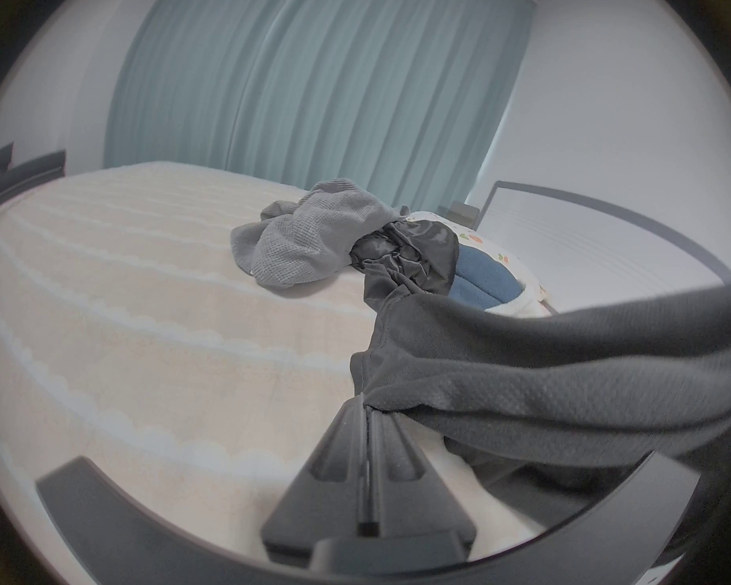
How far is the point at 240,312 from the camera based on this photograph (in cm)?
15.9

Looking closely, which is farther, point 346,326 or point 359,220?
point 359,220

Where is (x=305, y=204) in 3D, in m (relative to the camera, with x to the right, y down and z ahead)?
(-0.073, -0.107, 0.232)

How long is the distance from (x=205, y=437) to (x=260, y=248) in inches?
6.74

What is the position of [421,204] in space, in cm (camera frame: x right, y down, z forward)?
(41.3, -65.0, 142.8)

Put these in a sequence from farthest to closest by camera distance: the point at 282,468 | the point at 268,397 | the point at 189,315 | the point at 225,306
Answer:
the point at 225,306
the point at 189,315
the point at 268,397
the point at 282,468

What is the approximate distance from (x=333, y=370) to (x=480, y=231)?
3.999 ft

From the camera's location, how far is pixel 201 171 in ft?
2.37

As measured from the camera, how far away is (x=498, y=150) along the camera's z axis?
41.85 inches

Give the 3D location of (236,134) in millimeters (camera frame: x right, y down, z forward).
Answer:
(-866, -1070, 1037)

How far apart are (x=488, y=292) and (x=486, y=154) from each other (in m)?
1.51

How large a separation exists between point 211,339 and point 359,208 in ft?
0.72

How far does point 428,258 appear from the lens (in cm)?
29.6

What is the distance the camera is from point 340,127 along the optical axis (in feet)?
3.59

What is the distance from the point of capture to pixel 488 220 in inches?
40.19

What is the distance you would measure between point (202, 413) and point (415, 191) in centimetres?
156.7

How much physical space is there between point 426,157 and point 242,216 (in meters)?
1.35

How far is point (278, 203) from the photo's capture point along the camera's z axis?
1.068 feet

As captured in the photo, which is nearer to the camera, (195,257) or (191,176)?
(195,257)

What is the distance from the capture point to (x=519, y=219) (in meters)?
0.80

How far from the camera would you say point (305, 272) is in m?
0.20

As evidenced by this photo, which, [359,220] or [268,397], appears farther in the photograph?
[359,220]

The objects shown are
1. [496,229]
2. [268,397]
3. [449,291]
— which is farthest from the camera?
[496,229]
